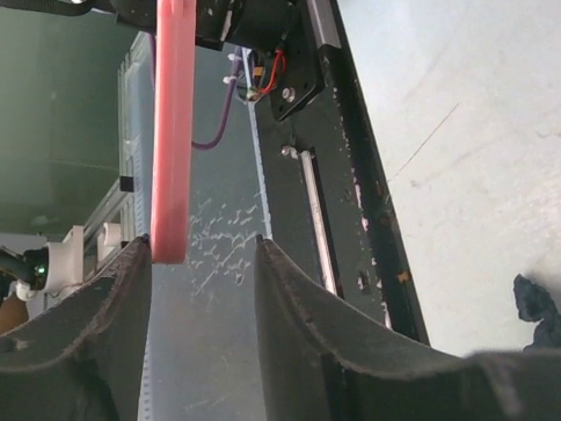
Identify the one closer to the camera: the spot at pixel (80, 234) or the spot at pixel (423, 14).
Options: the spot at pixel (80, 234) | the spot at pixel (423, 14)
the spot at pixel (423, 14)
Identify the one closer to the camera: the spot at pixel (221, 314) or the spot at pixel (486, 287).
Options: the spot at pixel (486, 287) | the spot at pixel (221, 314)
the spot at pixel (486, 287)
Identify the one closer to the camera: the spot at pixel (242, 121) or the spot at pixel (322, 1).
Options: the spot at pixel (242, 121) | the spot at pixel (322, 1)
the spot at pixel (322, 1)
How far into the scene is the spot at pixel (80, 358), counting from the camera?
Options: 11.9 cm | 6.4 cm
6.4 cm
